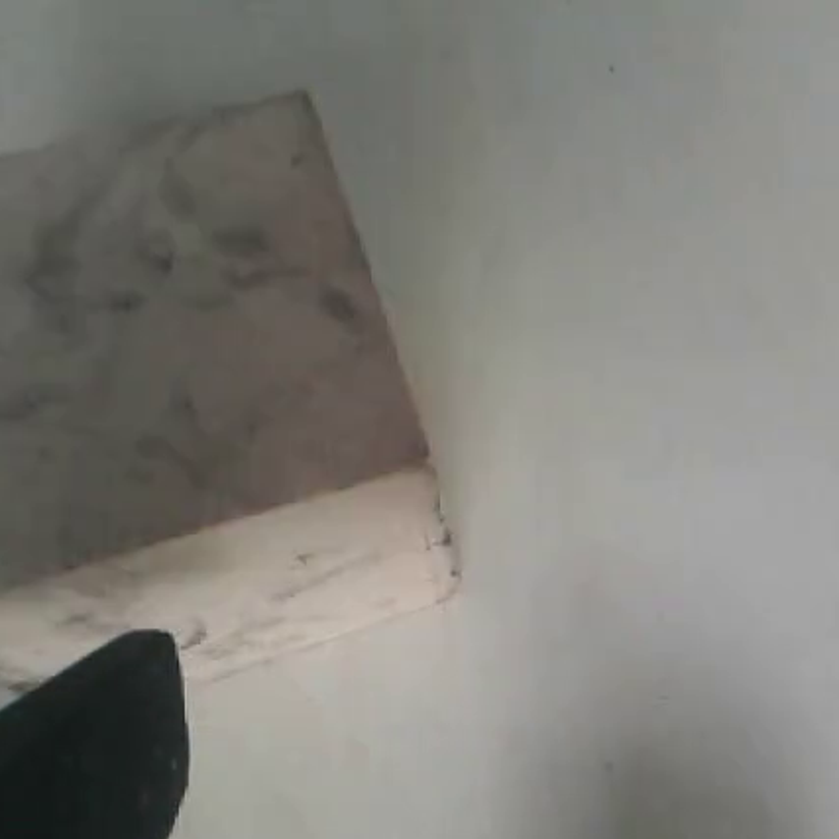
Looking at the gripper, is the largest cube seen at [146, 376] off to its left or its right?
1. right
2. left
2
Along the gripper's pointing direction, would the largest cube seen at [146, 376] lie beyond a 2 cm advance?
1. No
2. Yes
2
